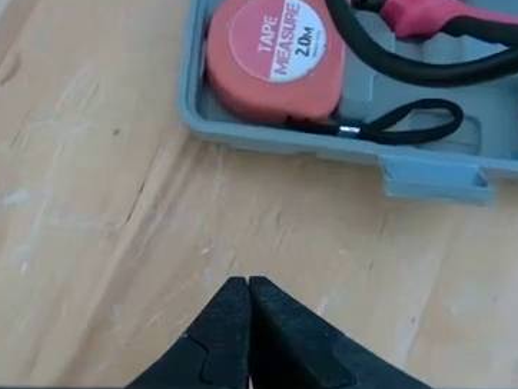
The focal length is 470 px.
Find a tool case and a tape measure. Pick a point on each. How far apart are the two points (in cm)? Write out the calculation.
Tool case: at (450, 169), depth ≈ 19.6 cm
Tape measure: at (274, 45), depth ≈ 20.0 cm
Difference in the image plane ≈ 9.2 cm
Depth difference = 20.0 − 19.6 = 0.4 cm
Distance = √(difference in the image plane² + depth difference²) = √(9.2² + 0.4²) = 9.2 cm
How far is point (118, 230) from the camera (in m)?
0.206
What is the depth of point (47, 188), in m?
0.209
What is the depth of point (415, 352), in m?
0.196
